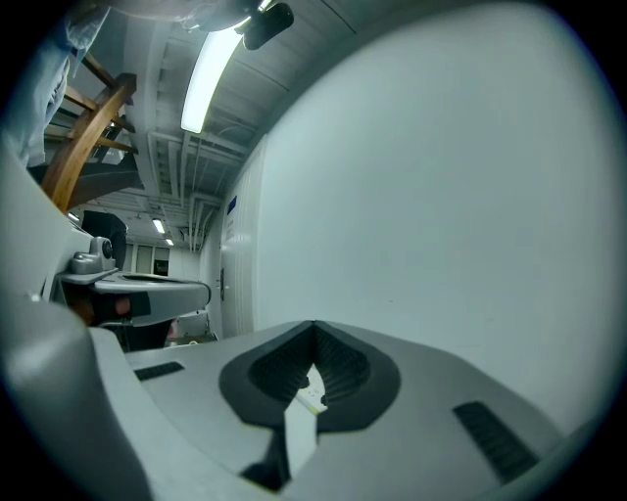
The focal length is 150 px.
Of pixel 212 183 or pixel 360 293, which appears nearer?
pixel 360 293

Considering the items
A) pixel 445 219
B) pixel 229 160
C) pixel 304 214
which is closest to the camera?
pixel 445 219

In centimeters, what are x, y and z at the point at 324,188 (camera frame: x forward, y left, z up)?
(41.8, -2.7, 17.5)

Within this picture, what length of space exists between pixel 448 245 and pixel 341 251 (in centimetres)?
22.5

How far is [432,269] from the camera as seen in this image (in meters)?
0.213

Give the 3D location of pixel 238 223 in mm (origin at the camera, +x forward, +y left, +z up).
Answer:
(945, 528, 165)

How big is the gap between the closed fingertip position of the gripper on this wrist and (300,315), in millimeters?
370

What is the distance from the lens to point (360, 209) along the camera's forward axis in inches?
13.00

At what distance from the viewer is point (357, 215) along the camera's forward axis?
0.334 m

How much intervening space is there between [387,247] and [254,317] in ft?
2.232

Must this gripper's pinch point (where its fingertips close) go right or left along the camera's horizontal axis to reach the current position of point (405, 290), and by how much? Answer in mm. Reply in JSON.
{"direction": "right", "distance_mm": 173}

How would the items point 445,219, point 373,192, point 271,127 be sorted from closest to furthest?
point 445,219, point 373,192, point 271,127

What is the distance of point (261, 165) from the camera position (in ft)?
2.633

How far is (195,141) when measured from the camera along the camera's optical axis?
0.885m

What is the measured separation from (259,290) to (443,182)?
2.371 ft

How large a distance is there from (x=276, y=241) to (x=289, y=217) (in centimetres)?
11.2

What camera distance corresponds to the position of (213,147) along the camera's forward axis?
3.320 feet

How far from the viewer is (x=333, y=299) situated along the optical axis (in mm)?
361

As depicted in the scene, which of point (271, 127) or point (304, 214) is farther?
point (271, 127)

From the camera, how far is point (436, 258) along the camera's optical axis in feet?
0.690

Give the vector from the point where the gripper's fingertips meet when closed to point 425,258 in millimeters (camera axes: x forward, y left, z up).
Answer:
(117, -199, 33)

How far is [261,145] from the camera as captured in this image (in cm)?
87.2

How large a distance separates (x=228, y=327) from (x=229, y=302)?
22.0 cm

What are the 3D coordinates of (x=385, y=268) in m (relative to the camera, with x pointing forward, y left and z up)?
(0.277, -0.139, -0.042)

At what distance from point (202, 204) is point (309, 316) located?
2005 millimetres

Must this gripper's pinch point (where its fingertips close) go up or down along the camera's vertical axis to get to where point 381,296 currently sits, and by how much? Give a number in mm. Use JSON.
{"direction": "down", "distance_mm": 45}

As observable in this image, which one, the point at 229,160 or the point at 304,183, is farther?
the point at 229,160
